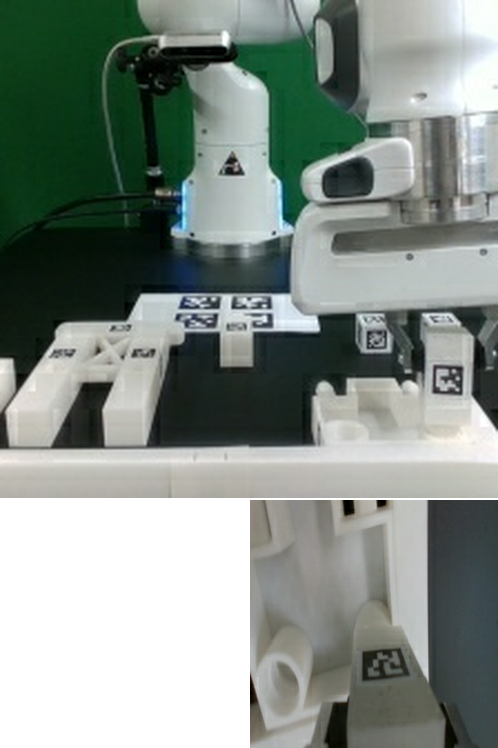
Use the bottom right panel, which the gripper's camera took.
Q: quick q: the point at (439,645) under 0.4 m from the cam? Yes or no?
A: yes
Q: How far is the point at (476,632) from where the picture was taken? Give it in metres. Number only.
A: 0.163
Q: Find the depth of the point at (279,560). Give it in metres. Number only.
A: 0.131
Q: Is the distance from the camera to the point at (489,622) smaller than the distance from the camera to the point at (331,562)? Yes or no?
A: no
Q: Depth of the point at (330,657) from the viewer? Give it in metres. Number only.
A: 0.151
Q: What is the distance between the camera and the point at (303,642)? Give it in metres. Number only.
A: 0.140
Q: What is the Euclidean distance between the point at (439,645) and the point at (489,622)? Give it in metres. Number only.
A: 0.048
